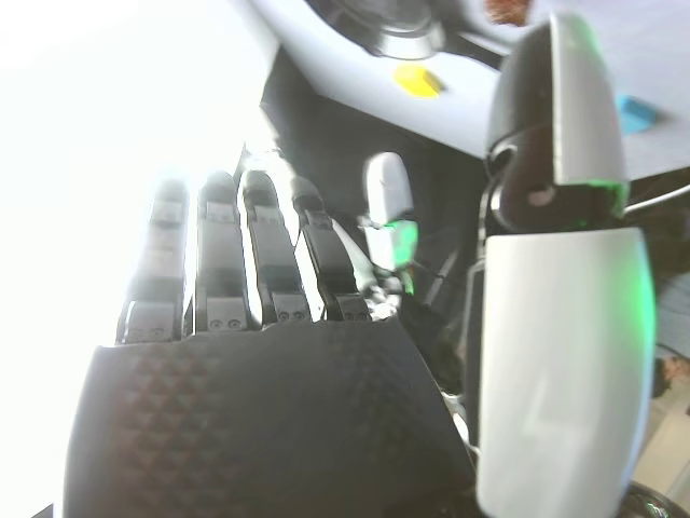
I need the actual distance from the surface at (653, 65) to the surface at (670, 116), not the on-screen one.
7.3 cm

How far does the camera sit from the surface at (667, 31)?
21.2 cm

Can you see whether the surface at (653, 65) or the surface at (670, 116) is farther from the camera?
the surface at (670, 116)

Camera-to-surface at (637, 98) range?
28.8 cm

